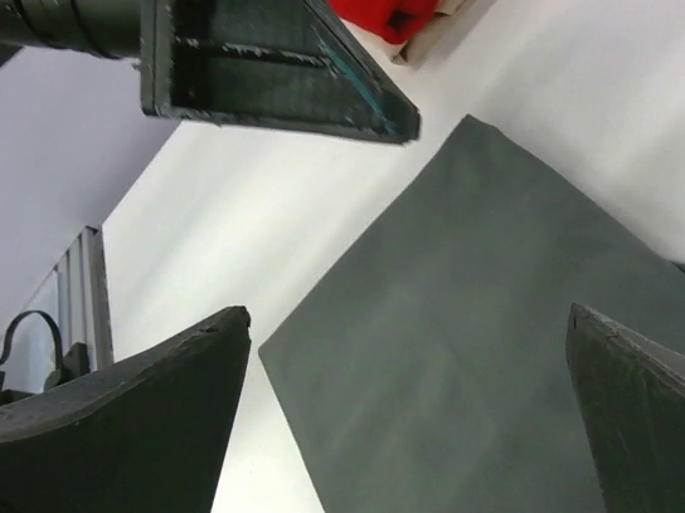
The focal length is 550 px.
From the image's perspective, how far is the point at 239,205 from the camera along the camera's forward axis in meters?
0.510

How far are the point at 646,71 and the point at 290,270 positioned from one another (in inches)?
10.70

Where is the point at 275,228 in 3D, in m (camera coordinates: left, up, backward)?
(0.053, 0.023, -0.456)

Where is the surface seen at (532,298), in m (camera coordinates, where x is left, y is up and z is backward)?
(-0.095, -0.021, -0.263)

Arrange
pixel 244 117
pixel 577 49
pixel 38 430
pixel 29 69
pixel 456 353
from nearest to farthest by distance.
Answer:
pixel 38 430
pixel 244 117
pixel 456 353
pixel 577 49
pixel 29 69

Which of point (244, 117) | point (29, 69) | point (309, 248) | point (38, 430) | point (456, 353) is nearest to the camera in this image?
point (38, 430)

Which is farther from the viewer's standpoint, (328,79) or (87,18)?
(87,18)

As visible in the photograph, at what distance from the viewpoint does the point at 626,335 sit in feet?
0.358

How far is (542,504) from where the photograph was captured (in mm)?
221

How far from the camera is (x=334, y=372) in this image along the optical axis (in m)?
0.334

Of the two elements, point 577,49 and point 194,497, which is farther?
point 577,49

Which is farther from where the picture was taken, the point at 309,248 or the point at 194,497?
the point at 309,248

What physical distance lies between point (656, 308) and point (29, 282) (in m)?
0.820

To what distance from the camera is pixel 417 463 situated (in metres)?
0.269

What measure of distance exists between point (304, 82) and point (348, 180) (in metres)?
0.227

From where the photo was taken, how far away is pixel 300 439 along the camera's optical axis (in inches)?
13.28

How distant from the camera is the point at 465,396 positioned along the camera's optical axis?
0.263 meters

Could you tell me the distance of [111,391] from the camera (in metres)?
0.092

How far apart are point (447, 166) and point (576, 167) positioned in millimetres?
79

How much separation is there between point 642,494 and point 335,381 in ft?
0.801

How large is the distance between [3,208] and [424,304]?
0.643 metres

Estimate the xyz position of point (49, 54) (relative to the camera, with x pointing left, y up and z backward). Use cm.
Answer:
(32.6, 22.8, -65.3)

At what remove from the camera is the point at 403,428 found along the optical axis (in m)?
0.280
